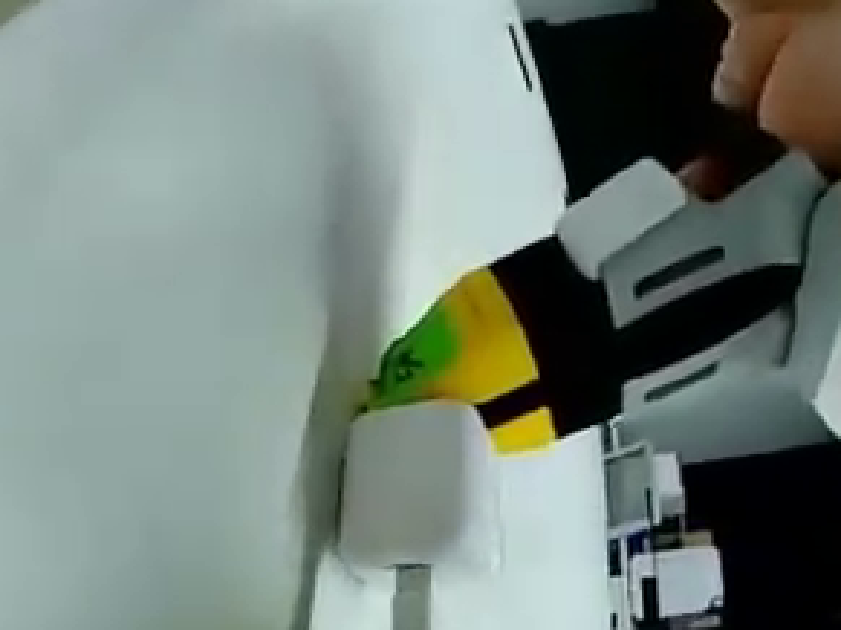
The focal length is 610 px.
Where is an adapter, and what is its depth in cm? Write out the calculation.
Position in the image: (420, 492)
Opposite edges: (339, 541), (498, 541)
Apparent span = 498 - 339 = 159 px
Physical span ≈ 3.5 cm
Distance = focal length · physical span / apparent span = 610 · 3.5 / 159 = 13.4 cm
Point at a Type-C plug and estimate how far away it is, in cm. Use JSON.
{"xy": [411, 619], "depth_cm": 11.7}
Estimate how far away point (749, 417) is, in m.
2.87
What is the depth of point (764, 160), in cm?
11.0
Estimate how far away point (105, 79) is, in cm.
9.2
